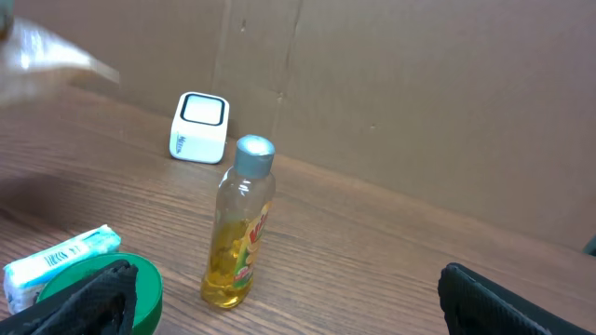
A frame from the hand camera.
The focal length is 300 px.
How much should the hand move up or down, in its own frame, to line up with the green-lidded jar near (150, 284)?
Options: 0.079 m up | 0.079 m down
0.079 m down
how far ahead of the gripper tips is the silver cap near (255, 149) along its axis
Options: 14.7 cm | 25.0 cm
14.7 cm
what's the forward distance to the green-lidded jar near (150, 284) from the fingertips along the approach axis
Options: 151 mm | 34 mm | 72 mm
72 mm
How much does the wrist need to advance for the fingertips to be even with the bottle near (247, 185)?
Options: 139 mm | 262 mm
139 mm
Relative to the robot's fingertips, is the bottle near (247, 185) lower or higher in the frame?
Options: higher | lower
higher
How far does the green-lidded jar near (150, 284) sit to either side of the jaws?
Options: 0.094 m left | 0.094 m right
0.094 m left
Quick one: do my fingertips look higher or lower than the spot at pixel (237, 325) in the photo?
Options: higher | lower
higher
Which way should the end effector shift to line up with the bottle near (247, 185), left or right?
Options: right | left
left
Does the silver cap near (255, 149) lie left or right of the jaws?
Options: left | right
left
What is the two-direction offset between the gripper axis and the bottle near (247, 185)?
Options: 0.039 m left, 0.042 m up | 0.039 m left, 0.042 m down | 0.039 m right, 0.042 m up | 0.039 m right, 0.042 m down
0.039 m left, 0.042 m down
